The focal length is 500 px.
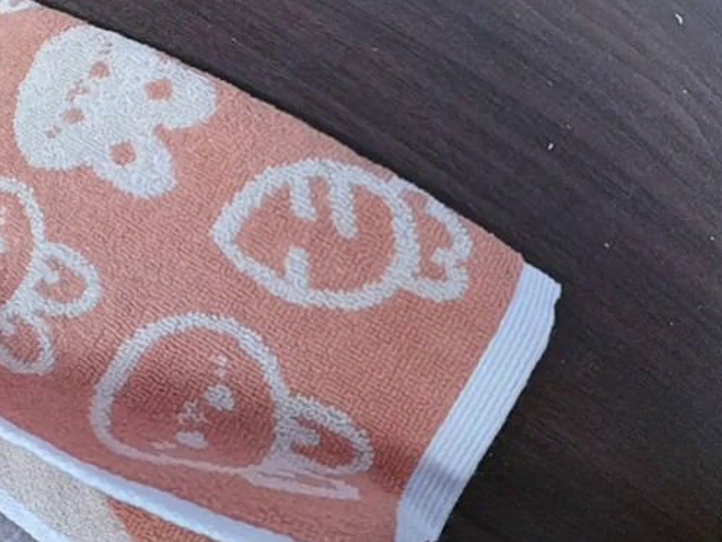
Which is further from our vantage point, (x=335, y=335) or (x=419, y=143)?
(x=419, y=143)

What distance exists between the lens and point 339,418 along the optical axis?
11.8cm

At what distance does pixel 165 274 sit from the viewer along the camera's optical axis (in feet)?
0.397

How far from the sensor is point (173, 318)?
4.66 inches

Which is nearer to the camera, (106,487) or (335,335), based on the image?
(106,487)

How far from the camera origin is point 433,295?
0.132 metres

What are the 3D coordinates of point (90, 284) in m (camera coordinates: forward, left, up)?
(0.117, 0.071, -0.003)

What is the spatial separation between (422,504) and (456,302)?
0.054 m

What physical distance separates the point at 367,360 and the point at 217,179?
6.3 centimetres

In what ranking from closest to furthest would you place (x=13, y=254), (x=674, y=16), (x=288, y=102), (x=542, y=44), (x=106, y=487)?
(x=106, y=487) < (x=13, y=254) < (x=288, y=102) < (x=542, y=44) < (x=674, y=16)

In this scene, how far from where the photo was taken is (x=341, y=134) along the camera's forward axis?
0.143m

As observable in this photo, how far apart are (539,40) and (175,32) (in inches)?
5.19

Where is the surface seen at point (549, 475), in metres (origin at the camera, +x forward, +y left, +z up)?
(0.125, -0.054, -0.058)

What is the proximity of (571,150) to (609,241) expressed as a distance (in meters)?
0.034

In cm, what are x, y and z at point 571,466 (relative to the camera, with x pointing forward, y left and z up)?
(12.7, -6.1, -5.7)

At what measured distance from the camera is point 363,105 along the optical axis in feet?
0.481

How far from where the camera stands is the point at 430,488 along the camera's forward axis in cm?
11.6

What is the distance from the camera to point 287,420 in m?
0.116

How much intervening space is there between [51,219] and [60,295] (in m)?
0.022

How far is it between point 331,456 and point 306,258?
5.1cm

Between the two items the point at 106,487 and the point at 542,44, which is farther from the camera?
the point at 542,44

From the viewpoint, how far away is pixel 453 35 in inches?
6.32

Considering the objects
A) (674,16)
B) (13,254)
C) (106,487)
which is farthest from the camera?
(674,16)
